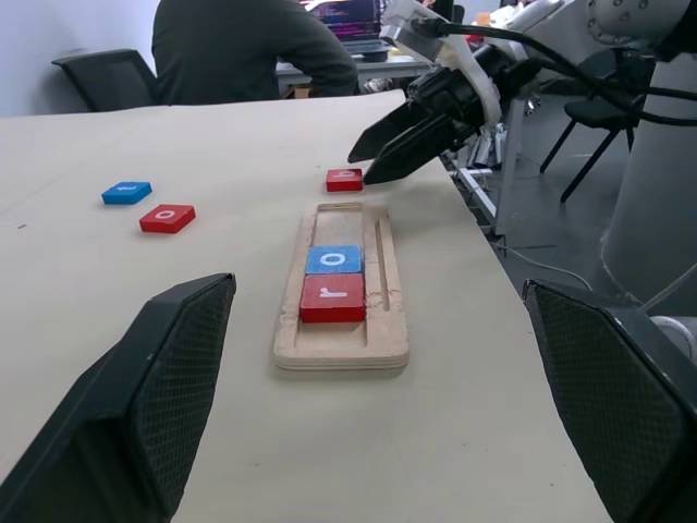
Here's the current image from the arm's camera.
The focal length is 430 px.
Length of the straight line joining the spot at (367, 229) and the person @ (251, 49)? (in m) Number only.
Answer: 0.833
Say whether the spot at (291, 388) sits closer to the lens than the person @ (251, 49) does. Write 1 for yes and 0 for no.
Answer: 1
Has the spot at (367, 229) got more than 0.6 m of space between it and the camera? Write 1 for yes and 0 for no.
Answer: 0
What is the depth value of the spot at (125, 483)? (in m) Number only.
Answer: 0.060
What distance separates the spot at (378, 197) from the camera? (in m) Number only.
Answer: 0.331
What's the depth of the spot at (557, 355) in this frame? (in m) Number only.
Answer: 0.088
